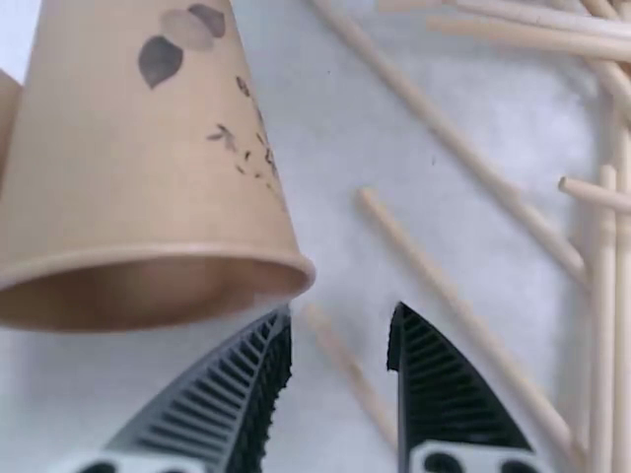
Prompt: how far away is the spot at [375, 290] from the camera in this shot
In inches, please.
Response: about 5.6 inches

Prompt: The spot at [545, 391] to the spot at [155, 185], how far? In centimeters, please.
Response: about 12.5 centimeters

